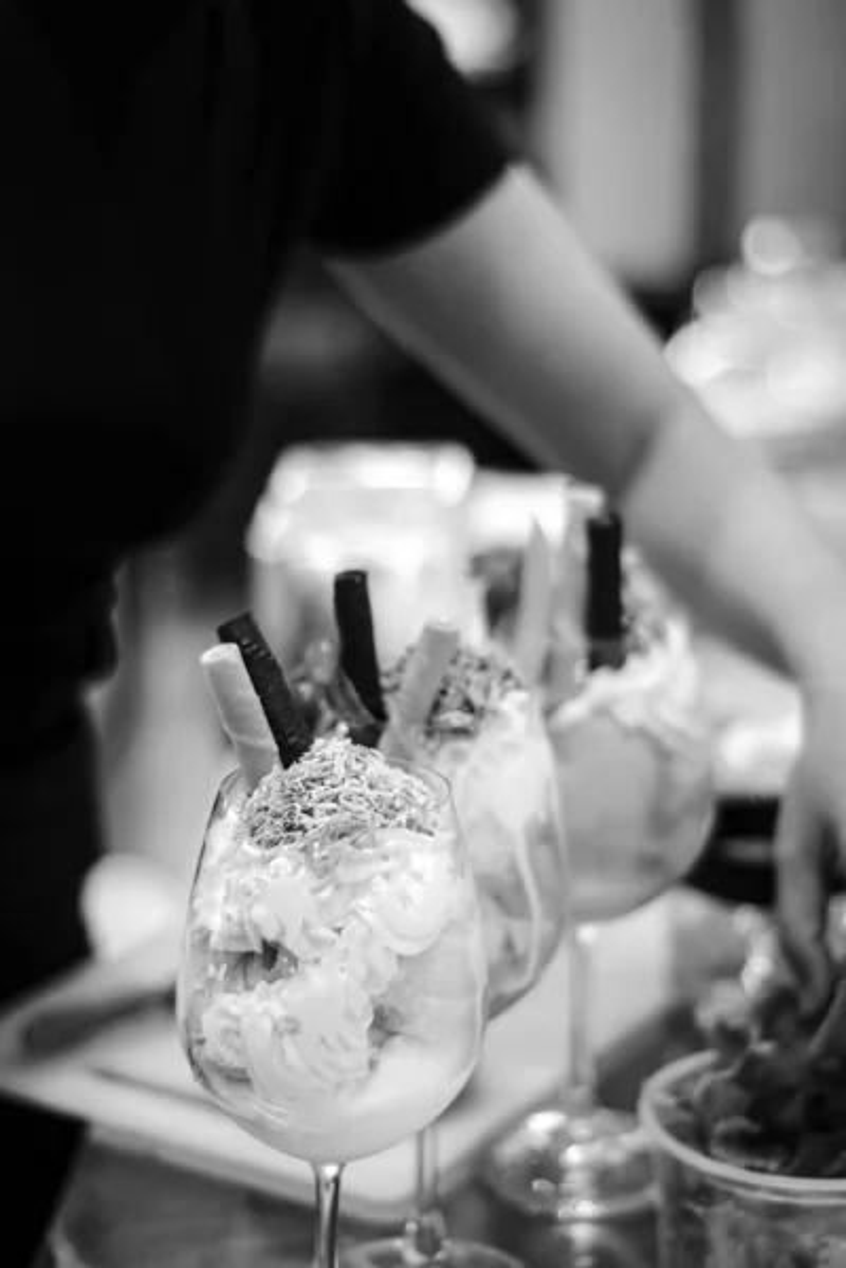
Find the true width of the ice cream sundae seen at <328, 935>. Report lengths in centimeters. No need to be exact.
approximately 9 centimeters

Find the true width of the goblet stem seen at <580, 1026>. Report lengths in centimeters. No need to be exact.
approximately 1 centimeter

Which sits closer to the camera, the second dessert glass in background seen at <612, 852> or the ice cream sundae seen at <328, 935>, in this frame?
the ice cream sundae

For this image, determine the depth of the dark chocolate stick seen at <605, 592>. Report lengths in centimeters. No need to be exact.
approximately 103 centimeters

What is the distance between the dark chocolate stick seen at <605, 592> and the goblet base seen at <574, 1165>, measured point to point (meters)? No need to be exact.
approximately 0.21 meters

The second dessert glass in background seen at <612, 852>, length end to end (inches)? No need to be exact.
approximately 10 inches

